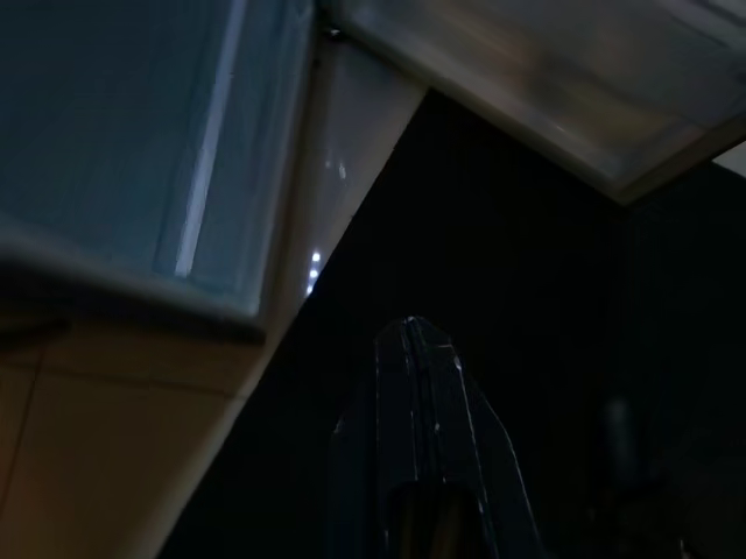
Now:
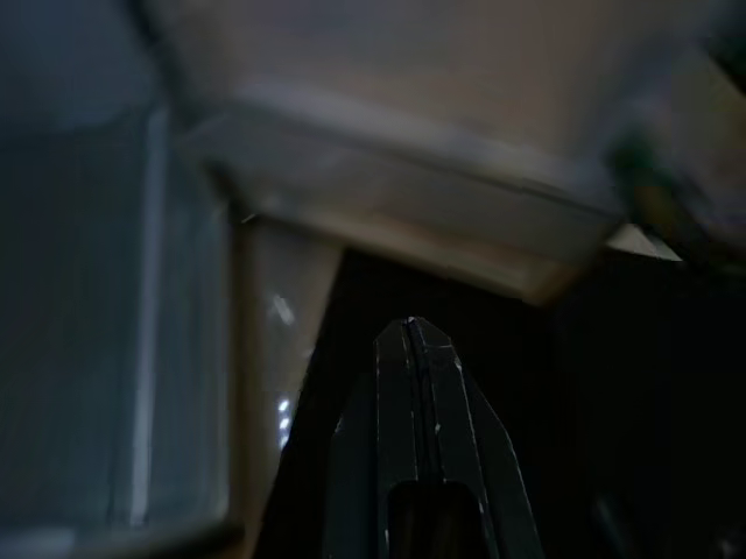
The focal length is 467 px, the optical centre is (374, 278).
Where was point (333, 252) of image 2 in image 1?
[415, 89]
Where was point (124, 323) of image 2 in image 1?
[193, 86]
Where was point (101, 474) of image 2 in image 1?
[153, 228]
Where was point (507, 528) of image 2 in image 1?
on the gripper
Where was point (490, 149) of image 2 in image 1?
out of view
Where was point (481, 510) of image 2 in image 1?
on the gripper
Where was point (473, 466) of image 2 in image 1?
on the gripper
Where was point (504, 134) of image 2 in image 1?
out of view
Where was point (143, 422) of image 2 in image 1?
[199, 189]
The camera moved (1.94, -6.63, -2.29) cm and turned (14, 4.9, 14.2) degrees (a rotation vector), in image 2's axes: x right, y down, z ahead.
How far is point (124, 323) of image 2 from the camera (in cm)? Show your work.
Match in image 1: (193, 86)
Lens distortion: small
Corrected for the turn = (193, 86) rotated by (-14, -4.9, -14.2) degrees = (130, 256)
Parallax in y = 256 − 323 = -67 px
Pixels from centre = 256 − 278 = -22 px
Depth = (focal length × move down − pixels from centre × move ahead) / parallax = (467 × (-6.63) − (-22) × (-2.29)) / (-67) = (-3096.21 − 50.38) / (-67) = -3146.59 / (-67) = 47.0 cm
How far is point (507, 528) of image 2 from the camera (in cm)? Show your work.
Match in image 1: it moves with the camera, so can't triangulate
Depth ≈ 6.2 cm
